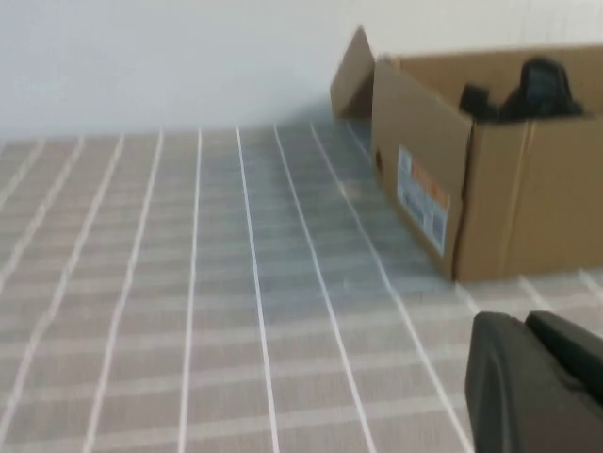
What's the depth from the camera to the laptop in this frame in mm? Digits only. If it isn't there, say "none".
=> none
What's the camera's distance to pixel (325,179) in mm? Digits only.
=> 593
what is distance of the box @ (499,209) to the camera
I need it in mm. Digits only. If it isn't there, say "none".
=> 384
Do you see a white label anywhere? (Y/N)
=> Y
